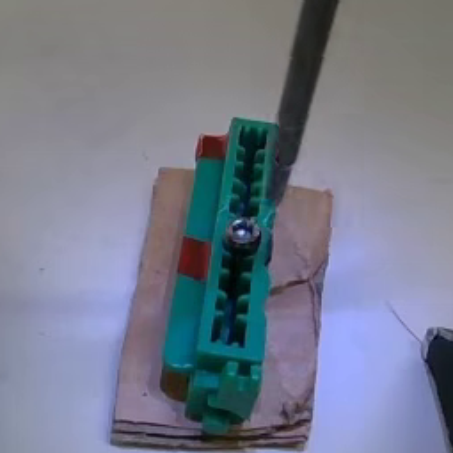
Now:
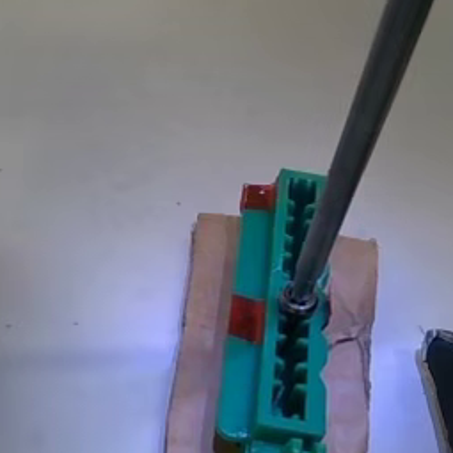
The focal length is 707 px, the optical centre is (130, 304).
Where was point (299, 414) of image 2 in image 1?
[239, 342]
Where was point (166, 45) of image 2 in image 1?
[136, 12]
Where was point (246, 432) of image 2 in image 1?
[189, 362]
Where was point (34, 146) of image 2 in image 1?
[5, 108]
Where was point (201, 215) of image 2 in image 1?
[162, 170]
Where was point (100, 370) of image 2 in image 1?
[60, 314]
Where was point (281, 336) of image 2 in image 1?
[224, 271]
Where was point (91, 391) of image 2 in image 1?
[51, 333]
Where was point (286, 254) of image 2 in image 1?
[234, 196]
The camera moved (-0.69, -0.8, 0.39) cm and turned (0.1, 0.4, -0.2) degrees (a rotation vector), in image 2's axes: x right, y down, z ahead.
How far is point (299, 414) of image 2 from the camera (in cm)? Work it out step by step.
Match in image 1: (239, 342)
Lens distortion: small
Corrected for the turn = (239, 342) rotated by (-0.1, -0.4, 0.2) degrees = (234, 344)
Shift in y = 344 - 414 = -70 px
Pixels from centre = 344 - 304 = 40 px
Depth = (focal length * move down - pixels from centre * move ahead) / shift = (707 * (-0.8) - 40 * 0.39) / (-70) = (-565.6 - 15.6) / (-70) = -581.2 / (-70) = 8.3 cm
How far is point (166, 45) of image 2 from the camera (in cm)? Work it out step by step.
Match in image 1: (136, 12)
Lens distortion: small
Corrected for the turn = (136, 12) rotated by (-0.1, -0.4, 0.2) degrees = (132, 13)
Shift in x = 132 - 166 = -34 px
Pixels from centre = 132 - 130 = 2 px
Depth = (focal length * move right - pixels from centre * move ahead) / shift = (707 * (-0.69) - 2 * 0.39) / (-34) = (-487.83 - 0.78) / (-34) = -488.61 / (-34) = 14.4 cm
